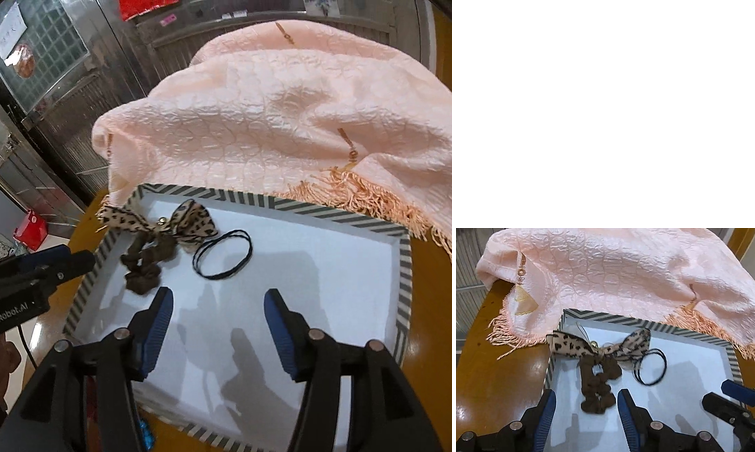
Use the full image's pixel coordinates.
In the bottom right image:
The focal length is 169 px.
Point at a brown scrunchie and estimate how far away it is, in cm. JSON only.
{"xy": [598, 385], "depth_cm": 19.2}
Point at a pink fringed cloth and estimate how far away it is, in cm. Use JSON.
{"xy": [614, 256], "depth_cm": 22.9}
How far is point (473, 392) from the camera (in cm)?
19.6
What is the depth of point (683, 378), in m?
0.238
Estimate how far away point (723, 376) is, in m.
0.249
